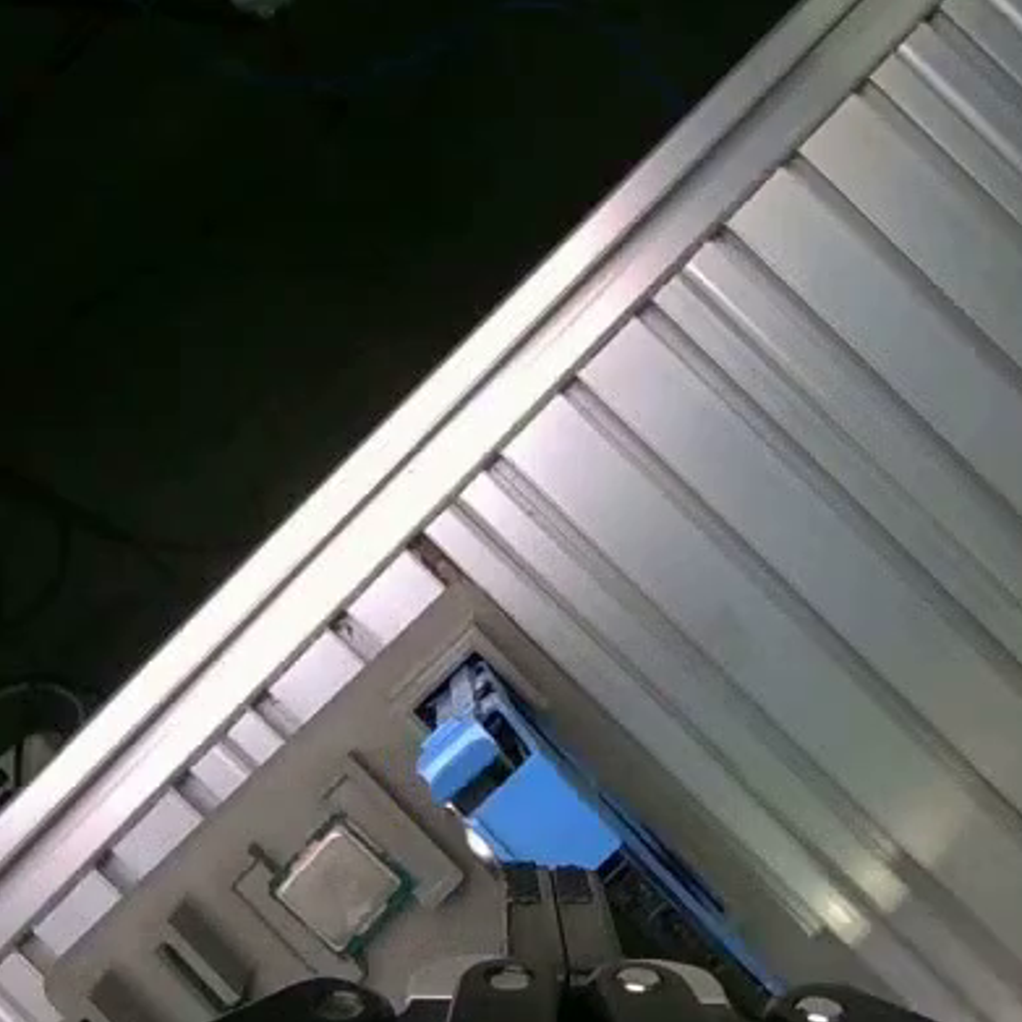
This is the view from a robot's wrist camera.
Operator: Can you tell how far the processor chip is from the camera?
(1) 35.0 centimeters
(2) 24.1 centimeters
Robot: 1
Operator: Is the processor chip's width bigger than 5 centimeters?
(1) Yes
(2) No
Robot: 2
